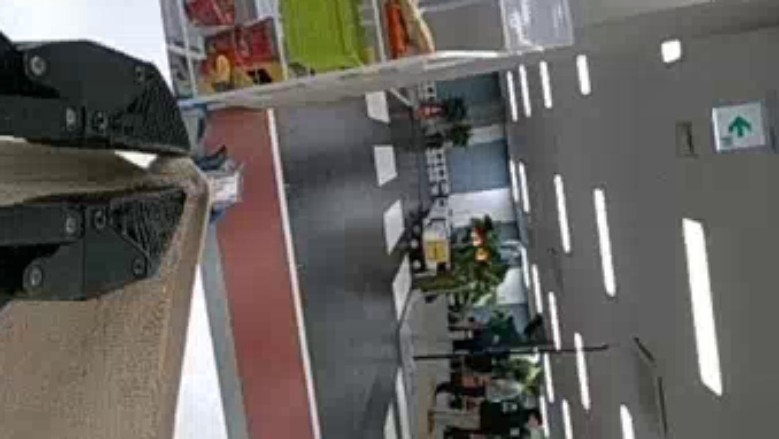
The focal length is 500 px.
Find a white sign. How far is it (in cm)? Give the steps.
Location: (738, 120)
Endpoints: (736, 107), (742, 147)
Size in pixels = √((742 - 736)² + (147 - 107)²) = 40 px
Physical size ≈ 21.5 cm
Distance = focal length · physical size / size in pixels = 500 · 21.5 / 40 = 268.8 cm
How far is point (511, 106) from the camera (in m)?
10.539
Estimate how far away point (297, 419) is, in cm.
278.7
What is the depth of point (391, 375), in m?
5.549
